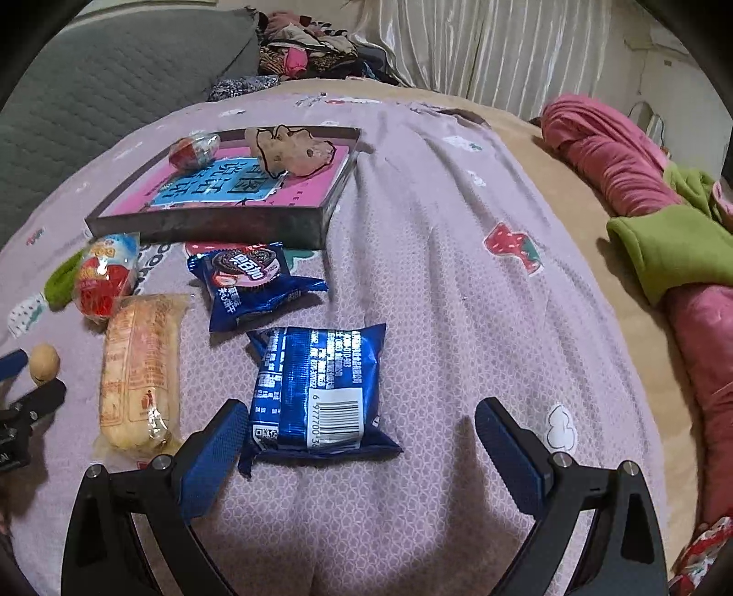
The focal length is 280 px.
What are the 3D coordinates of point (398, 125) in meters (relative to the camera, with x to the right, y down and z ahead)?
(0.061, -0.343, 0.406)

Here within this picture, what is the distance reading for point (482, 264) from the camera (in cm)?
19.7

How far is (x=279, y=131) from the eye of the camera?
0.812ft

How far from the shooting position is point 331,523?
0.308 feet

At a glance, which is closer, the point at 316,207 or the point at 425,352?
the point at 425,352

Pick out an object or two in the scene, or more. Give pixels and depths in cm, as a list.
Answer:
- blue snack packet [316,390]: 10.9 cm

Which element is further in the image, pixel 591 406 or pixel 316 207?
pixel 316 207

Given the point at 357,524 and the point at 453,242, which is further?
the point at 453,242

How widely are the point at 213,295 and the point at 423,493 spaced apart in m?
0.143

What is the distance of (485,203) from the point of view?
0.861 feet

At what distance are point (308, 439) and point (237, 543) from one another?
0.062 m

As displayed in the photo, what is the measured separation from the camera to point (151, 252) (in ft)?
0.660

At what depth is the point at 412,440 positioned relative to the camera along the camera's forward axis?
0.382 ft

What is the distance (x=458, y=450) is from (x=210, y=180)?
0.360 metres

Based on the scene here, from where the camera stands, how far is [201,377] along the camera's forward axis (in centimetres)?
12.7

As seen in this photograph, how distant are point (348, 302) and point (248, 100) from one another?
2.717 feet

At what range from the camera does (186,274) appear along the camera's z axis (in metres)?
0.180

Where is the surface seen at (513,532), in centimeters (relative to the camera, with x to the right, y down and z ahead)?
(6.7, 9.5, 8.6)
